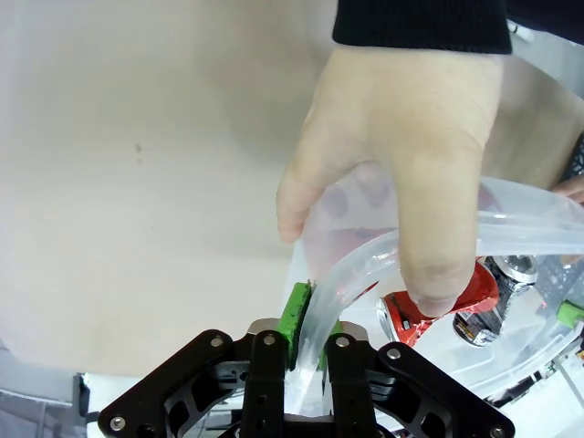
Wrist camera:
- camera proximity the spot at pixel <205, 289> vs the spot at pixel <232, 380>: The spot at pixel <232, 380>.
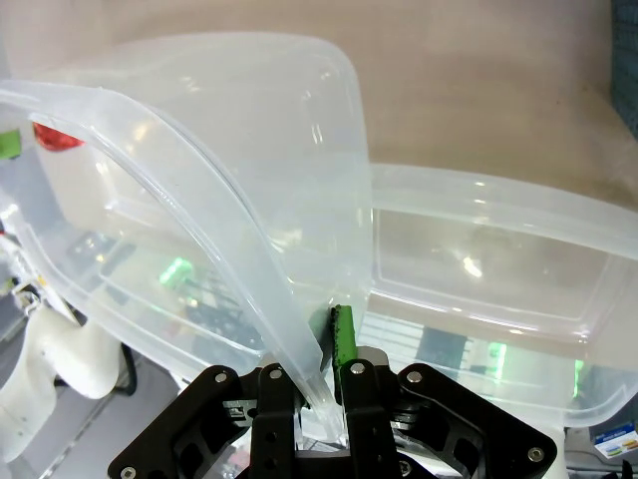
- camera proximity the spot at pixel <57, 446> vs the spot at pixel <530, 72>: The spot at pixel <530, 72>.
